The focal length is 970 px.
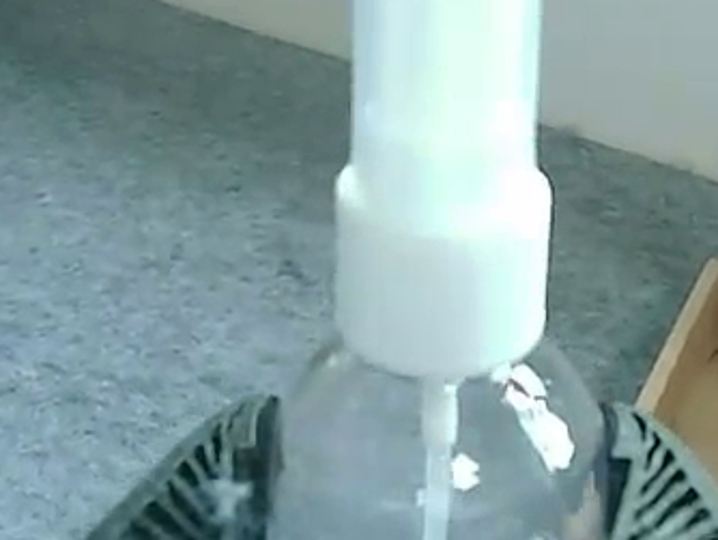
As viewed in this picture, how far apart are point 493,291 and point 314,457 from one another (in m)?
0.029

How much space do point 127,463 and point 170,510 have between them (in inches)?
9.25

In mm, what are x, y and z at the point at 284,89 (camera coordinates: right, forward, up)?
(-43, 568, 105)

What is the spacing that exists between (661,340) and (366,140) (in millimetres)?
304

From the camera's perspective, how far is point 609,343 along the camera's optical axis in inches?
14.70

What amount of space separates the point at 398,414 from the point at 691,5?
40.9 centimetres

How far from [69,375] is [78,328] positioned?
2.8 centimetres

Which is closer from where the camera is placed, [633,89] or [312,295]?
[312,295]

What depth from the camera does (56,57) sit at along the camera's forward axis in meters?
0.604

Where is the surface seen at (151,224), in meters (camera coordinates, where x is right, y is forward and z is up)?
(-0.092, 0.448, 0.020)

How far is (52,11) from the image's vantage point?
0.668 meters

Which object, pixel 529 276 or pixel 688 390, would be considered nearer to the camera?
pixel 529 276

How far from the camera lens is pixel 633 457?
0.108 meters

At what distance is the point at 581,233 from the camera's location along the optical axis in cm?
43.9

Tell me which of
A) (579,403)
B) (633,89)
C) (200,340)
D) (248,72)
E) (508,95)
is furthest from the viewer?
(248,72)

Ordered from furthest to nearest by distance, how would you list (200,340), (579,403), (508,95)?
(200,340)
(579,403)
(508,95)

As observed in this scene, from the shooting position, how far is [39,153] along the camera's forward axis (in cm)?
50.2

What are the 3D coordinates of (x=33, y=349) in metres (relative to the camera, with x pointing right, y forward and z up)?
(-0.119, 0.375, -0.029)

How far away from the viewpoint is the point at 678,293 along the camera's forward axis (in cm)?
39.9

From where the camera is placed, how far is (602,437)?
0.378 ft

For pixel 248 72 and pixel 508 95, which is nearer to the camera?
pixel 508 95

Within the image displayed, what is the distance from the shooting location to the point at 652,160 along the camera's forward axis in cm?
49.9
